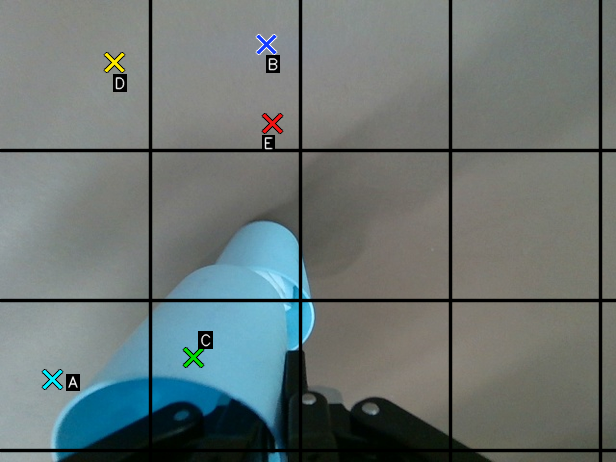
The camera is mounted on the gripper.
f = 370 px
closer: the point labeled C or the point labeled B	the point labeled C
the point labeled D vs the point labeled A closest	the point labeled D
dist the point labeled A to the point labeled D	0.311 meters
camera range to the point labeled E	0.257 meters
